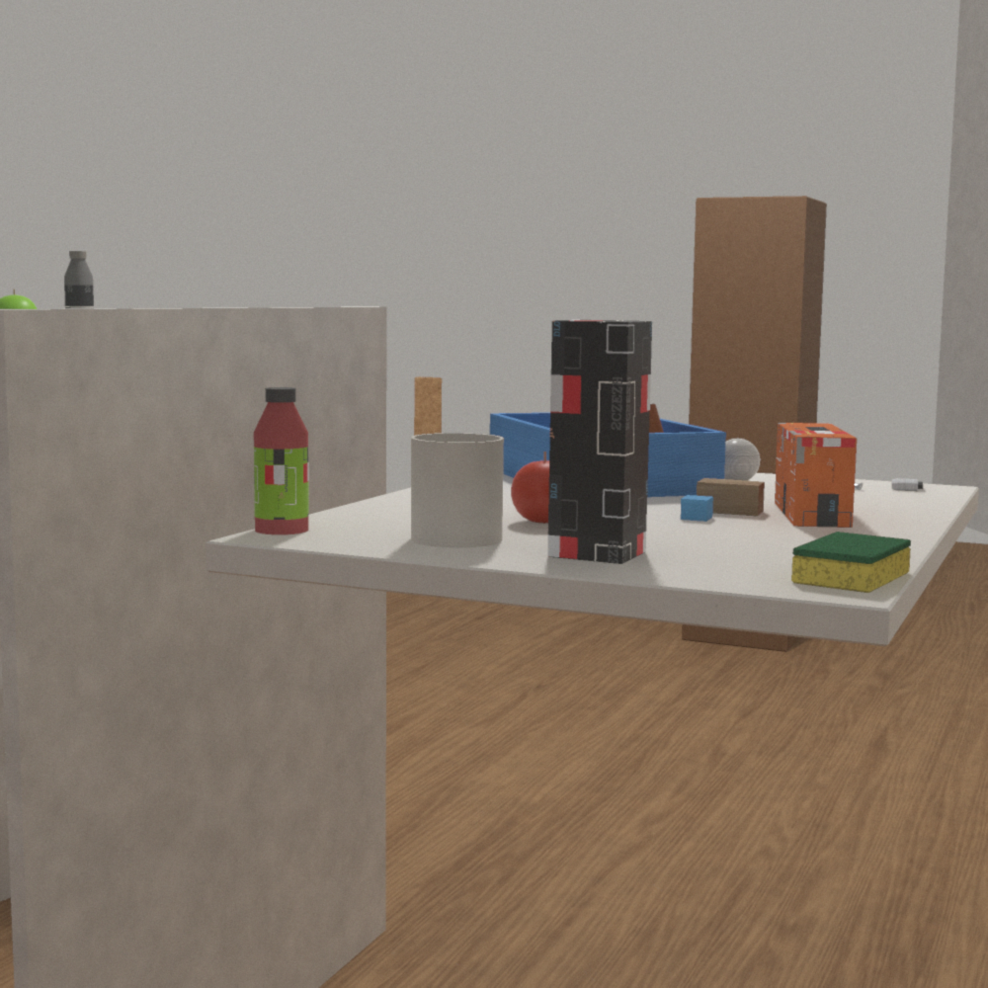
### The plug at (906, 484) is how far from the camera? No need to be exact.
1.7 m

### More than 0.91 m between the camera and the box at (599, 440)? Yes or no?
yes

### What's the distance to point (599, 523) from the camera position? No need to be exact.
1.2 m

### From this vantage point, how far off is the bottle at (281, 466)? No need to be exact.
1.3 m

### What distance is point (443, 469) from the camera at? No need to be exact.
1.3 m

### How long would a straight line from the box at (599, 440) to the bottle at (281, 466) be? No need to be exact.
0.3 m

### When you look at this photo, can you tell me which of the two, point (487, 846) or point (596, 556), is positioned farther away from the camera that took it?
point (487, 846)

